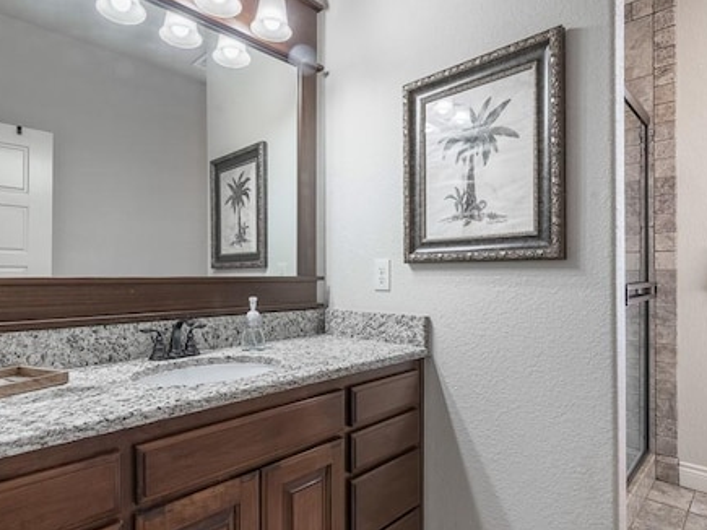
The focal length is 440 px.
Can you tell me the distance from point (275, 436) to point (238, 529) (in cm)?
22

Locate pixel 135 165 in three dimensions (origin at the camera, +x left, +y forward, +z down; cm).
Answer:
(76, 155, -34)

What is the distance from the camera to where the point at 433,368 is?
5.39 feet

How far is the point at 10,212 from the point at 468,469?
65.1 inches

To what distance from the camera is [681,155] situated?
97.2 inches

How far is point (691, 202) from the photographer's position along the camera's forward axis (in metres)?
2.43

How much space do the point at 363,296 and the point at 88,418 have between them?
122 centimetres

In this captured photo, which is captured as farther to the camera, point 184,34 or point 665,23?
point 665,23

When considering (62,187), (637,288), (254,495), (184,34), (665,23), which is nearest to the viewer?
(254,495)

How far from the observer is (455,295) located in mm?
1586

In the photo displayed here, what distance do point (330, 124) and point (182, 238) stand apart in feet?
2.80

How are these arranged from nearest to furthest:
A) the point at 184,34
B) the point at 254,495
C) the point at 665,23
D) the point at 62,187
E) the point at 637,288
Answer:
the point at 254,495, the point at 62,187, the point at 184,34, the point at 637,288, the point at 665,23

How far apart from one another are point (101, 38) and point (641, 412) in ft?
9.76

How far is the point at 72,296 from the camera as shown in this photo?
1343 mm

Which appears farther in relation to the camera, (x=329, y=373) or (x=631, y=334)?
(x=631, y=334)

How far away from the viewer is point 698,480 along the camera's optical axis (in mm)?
2355

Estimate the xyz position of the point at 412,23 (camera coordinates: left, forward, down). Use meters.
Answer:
(-0.23, 1.75, -0.93)

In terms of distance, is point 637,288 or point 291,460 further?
point 637,288

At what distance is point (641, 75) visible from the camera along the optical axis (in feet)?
8.58

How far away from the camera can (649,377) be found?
2472 millimetres

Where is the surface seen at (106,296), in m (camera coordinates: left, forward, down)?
(0.79, 1.42, 0.10)

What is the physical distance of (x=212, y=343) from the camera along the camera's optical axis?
163 cm

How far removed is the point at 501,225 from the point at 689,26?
6.71ft
